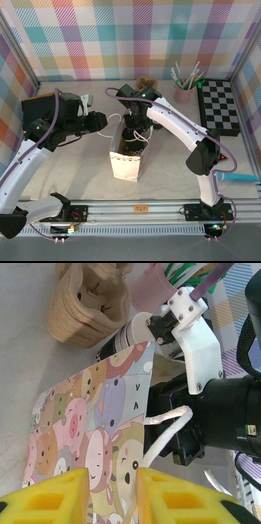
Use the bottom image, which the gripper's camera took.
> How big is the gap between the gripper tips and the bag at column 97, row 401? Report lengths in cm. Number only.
9.7
